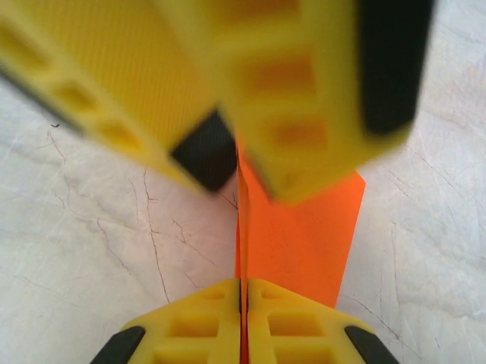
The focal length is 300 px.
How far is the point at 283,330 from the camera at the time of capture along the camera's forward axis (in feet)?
0.23

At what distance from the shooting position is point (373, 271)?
5.87 inches

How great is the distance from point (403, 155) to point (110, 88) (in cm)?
19.0

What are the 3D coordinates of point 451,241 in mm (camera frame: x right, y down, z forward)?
(124, 34, 173)

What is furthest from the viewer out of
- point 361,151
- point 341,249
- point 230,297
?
point 341,249

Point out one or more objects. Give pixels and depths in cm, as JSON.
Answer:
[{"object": "paper", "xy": [304, 227], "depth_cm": 14.2}]

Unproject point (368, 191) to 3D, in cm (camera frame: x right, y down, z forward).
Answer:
(7.4, 0.5, 17.0)

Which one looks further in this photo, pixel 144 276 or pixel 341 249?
pixel 341 249

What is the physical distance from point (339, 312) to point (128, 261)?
8.2 cm

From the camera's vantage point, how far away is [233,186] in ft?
0.48

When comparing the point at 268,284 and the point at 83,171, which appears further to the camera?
the point at 83,171

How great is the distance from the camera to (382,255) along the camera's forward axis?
15.5 centimetres

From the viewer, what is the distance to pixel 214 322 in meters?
0.07

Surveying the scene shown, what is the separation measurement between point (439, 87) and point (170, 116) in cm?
25.9

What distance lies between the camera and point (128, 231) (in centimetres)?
12.2

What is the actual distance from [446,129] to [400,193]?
3.29 inches

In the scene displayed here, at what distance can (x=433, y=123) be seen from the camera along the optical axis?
0.22 metres

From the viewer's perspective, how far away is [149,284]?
0.12 metres
